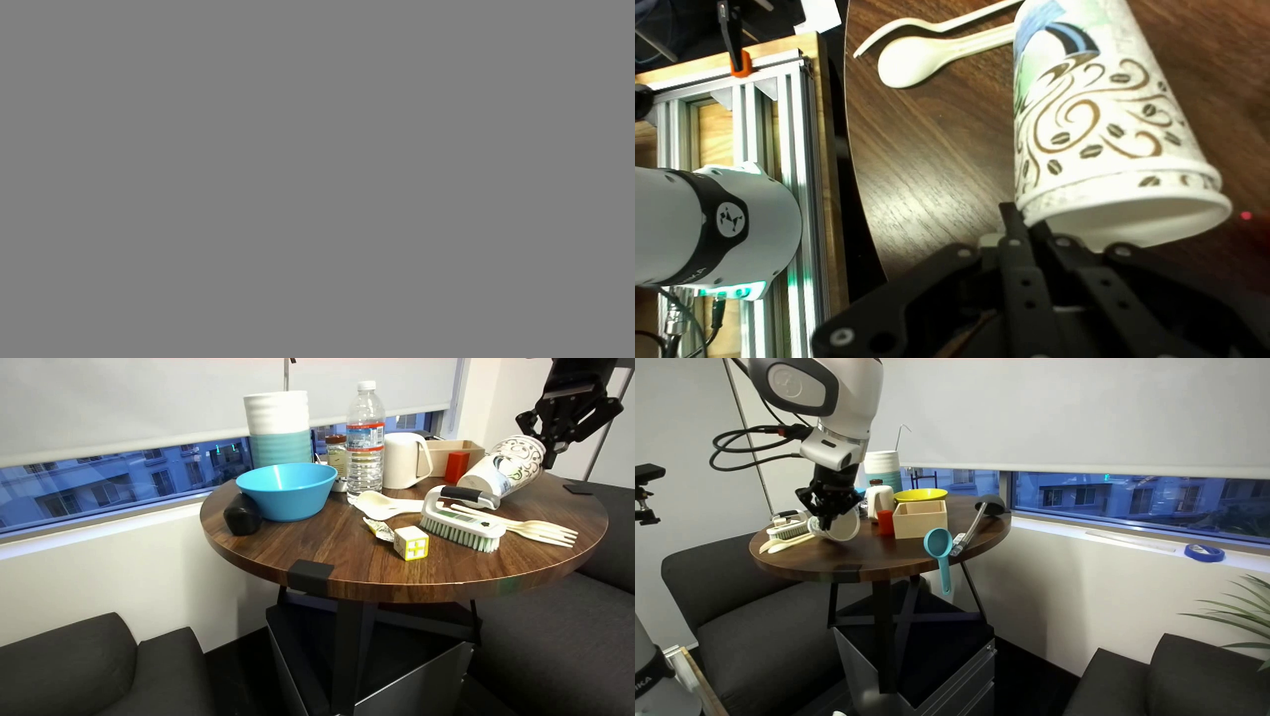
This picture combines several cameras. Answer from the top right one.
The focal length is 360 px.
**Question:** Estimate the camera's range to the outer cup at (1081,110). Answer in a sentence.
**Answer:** It's 141 mm away.

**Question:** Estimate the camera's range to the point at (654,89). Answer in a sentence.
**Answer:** It's 561 mm away.

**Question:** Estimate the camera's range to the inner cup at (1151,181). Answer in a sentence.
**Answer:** It's 119 mm away.

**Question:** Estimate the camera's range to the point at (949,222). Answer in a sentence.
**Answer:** It's 232 mm away.

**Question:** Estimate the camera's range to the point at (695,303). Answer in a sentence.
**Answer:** It's 456 mm away.

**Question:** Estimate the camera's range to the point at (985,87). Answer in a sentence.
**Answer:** It's 241 mm away.

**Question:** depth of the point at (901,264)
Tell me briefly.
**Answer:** Looks like 232 mm.

